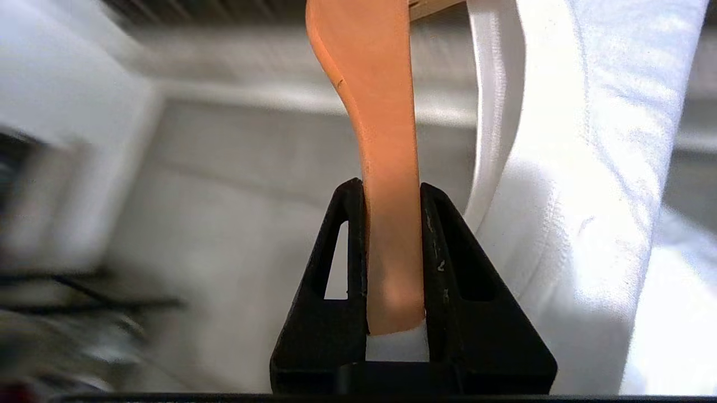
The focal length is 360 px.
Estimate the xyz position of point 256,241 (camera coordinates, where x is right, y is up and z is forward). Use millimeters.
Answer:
(-302, -110, 1041)

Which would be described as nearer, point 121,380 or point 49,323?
point 49,323

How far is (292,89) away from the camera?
96.6cm

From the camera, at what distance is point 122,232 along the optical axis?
4.159ft

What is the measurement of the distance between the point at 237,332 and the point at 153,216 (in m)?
0.542

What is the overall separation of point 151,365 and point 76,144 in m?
0.705

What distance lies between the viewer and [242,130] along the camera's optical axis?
3.840 feet

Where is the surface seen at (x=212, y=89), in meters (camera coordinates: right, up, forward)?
(-0.467, 0.354, 1.128)

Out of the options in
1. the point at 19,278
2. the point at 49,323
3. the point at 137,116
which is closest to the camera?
the point at 49,323

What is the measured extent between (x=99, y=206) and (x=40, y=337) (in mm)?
574

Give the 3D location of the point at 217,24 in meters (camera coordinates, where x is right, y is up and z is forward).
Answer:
(-0.351, 0.432, 0.877)

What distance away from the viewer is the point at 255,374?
0.938 metres

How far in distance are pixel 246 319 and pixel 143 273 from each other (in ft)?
1.505

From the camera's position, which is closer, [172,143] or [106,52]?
[106,52]

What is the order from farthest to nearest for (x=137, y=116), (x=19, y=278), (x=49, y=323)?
(x=137, y=116)
(x=19, y=278)
(x=49, y=323)

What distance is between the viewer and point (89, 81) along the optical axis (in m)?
1.089

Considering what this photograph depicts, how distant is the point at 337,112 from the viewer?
102.2 centimetres

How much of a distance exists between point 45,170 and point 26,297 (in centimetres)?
36.9

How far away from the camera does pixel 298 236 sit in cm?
99.1

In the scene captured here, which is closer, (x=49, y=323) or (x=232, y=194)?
(x=49, y=323)

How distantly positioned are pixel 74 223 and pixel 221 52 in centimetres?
76.5

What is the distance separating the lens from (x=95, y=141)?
1144mm

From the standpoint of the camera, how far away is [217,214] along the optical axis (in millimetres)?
1126
